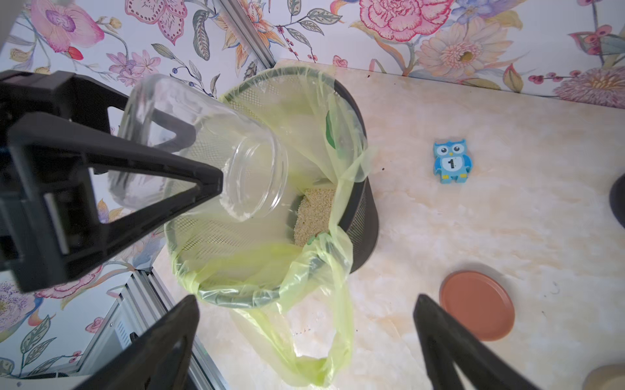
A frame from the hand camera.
1. What distance separates the blue owl block at <452, 162> from the camera? Reply in plain English.
370mm from the camera.
2. What distance separates the moldy rice at <313, 216> from the camera? Reply in plain English.
426mm from the camera.
3. What distance separates pixel <143, 148> from the camera? Reply in plain English.
97mm from the camera.
4. What distance separates pixel <283, 182> from the camera? Reply in plain English.
168mm from the camera.
